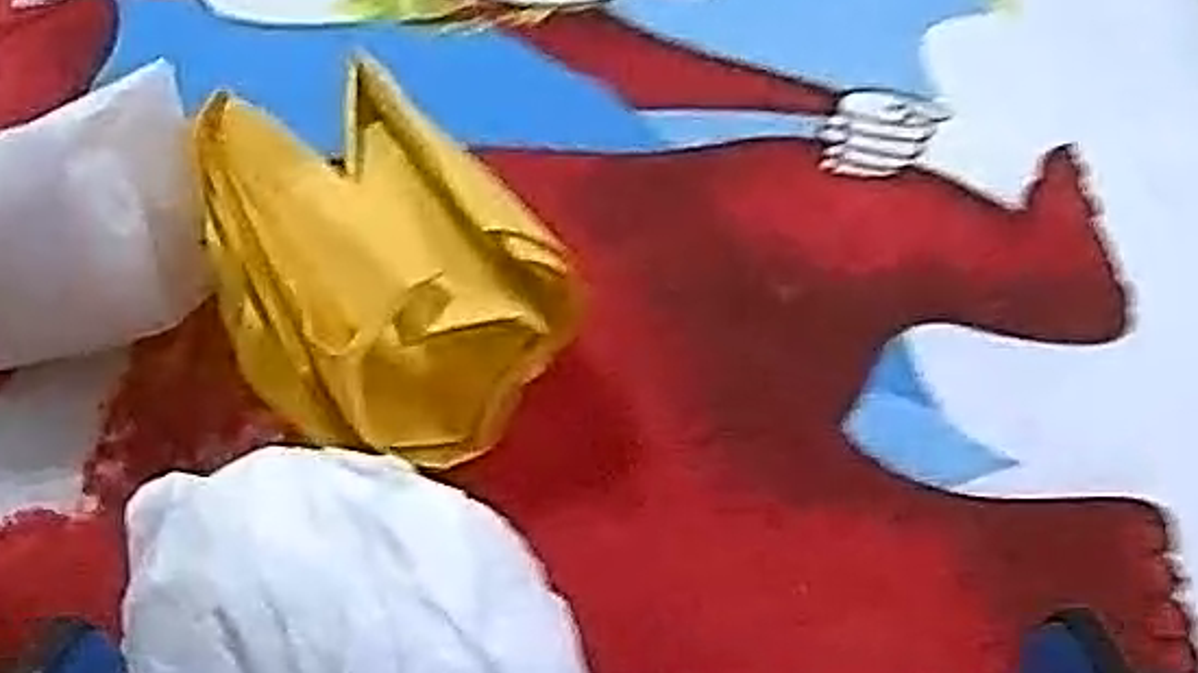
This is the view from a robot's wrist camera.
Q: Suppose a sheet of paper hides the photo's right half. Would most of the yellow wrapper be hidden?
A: No
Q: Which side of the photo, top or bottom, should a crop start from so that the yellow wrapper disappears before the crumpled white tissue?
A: Top
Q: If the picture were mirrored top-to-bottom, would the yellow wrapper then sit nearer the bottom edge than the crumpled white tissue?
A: Yes
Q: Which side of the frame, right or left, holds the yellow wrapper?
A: Left
